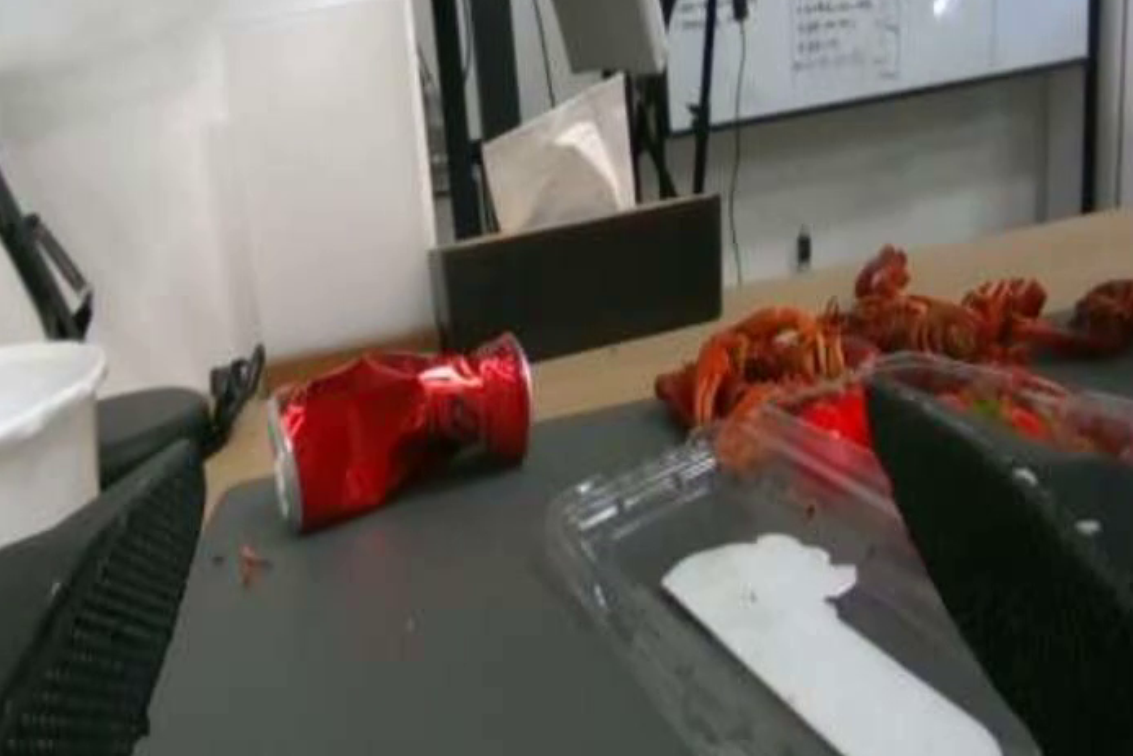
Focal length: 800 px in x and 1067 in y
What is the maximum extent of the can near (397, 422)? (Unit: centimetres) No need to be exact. ~14 centimetres
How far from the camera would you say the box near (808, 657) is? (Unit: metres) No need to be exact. ~0.25 metres
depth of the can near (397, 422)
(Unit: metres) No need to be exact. ~0.41 metres
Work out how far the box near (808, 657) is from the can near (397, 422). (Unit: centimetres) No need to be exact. ~22 centimetres
